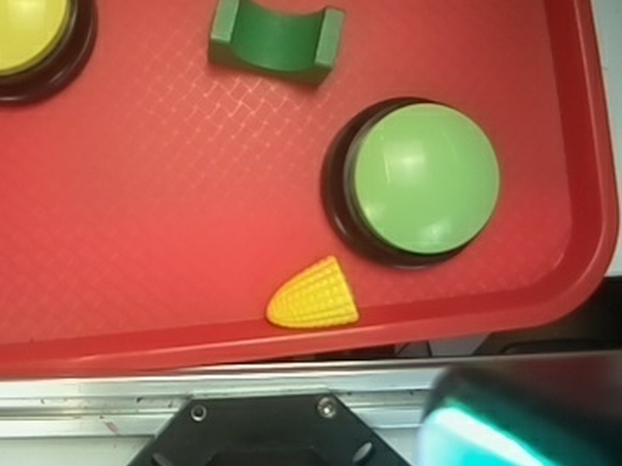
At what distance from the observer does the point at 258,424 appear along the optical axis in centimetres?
27.4

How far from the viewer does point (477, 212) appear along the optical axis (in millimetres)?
295

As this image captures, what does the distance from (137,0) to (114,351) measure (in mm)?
189

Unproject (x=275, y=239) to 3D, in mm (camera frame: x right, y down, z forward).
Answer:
(-18, 3, 309)

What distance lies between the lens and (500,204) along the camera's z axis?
0.333 metres

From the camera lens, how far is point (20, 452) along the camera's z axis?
0.277 meters

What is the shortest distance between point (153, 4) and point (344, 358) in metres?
0.217

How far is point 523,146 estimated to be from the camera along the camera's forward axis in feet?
1.109

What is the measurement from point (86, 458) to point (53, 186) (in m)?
0.144

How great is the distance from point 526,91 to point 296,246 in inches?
6.14

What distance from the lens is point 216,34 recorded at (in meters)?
0.289

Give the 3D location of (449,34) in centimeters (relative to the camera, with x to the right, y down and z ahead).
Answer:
(7.7, -11.0, 33.5)

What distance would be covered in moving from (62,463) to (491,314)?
0.237m

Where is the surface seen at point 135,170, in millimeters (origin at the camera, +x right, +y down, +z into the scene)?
(-92, -33, 299)

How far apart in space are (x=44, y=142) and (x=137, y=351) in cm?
12.2

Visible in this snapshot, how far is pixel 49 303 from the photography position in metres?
0.286

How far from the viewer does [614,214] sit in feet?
1.088

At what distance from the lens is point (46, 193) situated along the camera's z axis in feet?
0.951
